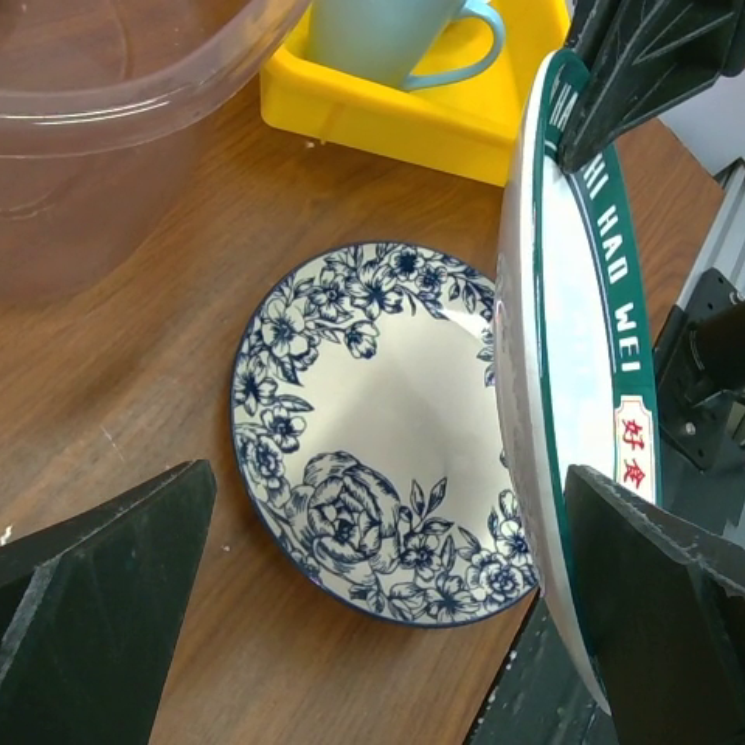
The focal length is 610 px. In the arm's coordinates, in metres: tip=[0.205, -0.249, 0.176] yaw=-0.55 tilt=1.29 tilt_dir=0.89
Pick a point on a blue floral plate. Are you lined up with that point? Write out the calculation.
Blue floral plate: pixel (370, 427)
Spot straight below the gripper: (245, 558)
Gap right in the picture ≈ 0.056 m
Gap up in the picture ≈ 0.071 m
Picture right, in the arm's axes = (cos(yaw), sin(yaw)) = (cos(-0.55), sin(-0.55)) = (0.853, -0.523)
Picture up, in the arm's axes = (-sin(yaw), cos(yaw)) = (0.523, 0.853)
Move = gap right · picture right + gap up · picture up = 0.056 · (0.853, -0.523) + 0.071 · (0.523, 0.853) = (0.085, 0.031) m
Goal = tip + move = (0.205, -0.249) + (0.085, 0.031) = (0.290, -0.218) m
Length of the move = √(0.085² + 0.031²) = 0.090 m
Lined up (within 0.02 m)? 0.090 ≥ 0.02, so no
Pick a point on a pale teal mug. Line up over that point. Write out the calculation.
Pale teal mug: pixel (381, 31)
Spot straight below the gripper: (245, 558)
Gap right in the picture ≈ 0.028 m
Gap up in the picture ≈ 0.293 m
Picture right, in the arm's axes = (cos(yaw), sin(yaw)) = (cos(-0.55), sin(-0.55)) = (0.853, -0.523)
Picture up, in the arm's axes = (-sin(yaw), cos(yaw)) = (0.523, 0.853)
Move = gap right · picture right + gap up · picture up = 0.028 · (0.853, -0.523) + 0.293 · (0.523, 0.853) = (0.177, 0.235) m
Goal = tip + move = (0.205, -0.249) + (0.177, 0.235) = (0.382, -0.014) m
Length of the move = √(0.177² + 0.235²) = 0.294 m
Lined up to begin with (within 0.02 m)? 0.294 ≥ 0.02, so no
